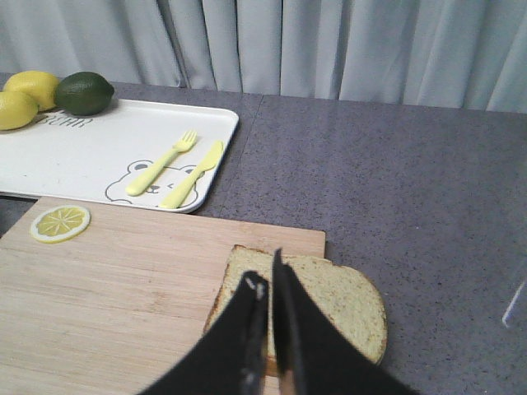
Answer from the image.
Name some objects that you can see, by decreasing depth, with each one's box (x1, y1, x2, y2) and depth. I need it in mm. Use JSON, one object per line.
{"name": "yellow lemon", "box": [3, 71, 59, 111], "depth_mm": 641}
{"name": "white tray", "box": [0, 100, 239, 212], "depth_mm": 571}
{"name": "yellow fork", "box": [125, 130, 197, 196], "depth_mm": 504}
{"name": "yellow knife", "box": [159, 141, 223, 209], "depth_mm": 494}
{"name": "lemon slice", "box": [30, 205, 91, 244], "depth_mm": 433}
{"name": "wooden cutting board", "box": [0, 198, 325, 395], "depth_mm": 355}
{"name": "bread slice", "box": [204, 245, 387, 375], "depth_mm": 347}

